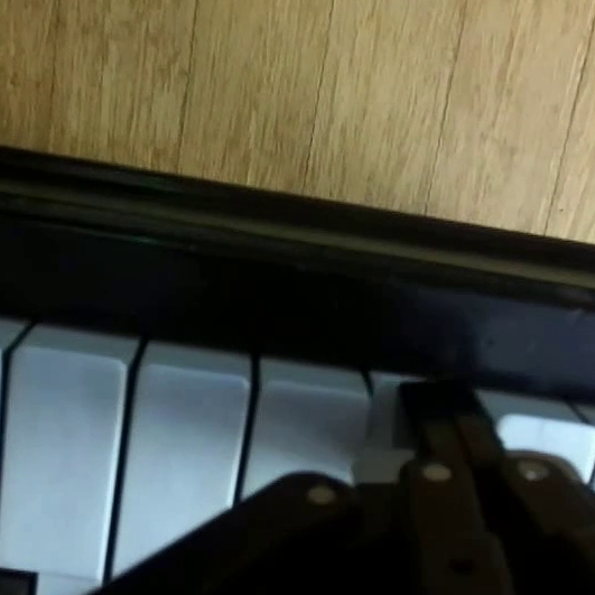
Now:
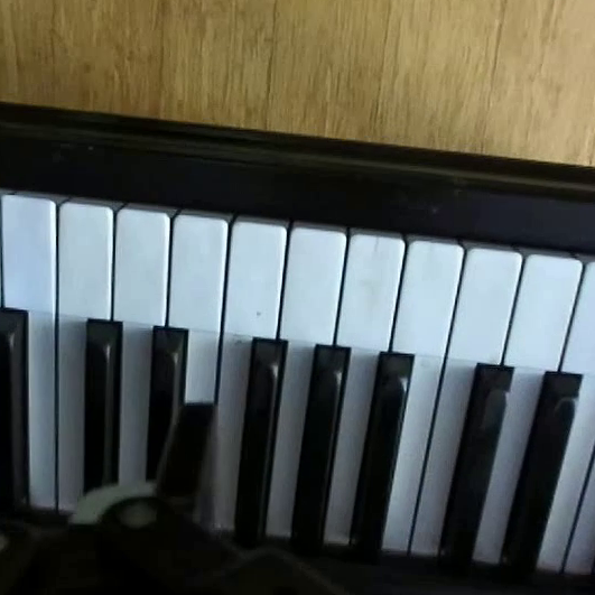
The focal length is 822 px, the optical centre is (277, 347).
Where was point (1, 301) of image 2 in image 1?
out of view
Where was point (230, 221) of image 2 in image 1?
[133, 358]
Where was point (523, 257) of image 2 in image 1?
out of view
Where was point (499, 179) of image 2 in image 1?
out of view
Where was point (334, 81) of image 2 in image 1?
[259, 125]
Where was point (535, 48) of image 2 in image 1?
[488, 103]
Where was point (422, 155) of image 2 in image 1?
[477, 236]
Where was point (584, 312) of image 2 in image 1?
out of view
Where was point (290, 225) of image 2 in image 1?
[256, 369]
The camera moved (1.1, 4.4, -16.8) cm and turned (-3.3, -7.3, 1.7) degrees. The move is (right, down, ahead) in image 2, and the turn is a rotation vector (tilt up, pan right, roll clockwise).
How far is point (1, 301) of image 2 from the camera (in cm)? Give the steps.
Match in image 1: out of view, so can't triangulate
Estimated depth ≈ 34.4 cm
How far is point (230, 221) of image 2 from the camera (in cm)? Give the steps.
Match in image 1: (133, 358)
Lens distortion: small
With the camera's turn undone = (133, 358) rotated by (3.3, 7.3, -1.7) degrees = (239, 313)
Parallax in y = 313 − 221 = 92 px
Pixels from centre = 313 − 347 = -34 px
Depth = (focal length × move down − pixels from centre × move ahead) ÷ parallax = (822 × 4.4 − (-34) × (-16.8)) ÷ 92 = (3616.8 − 571.2) ÷ 92 = 3045.6 ÷ 92 = 33.1 cm
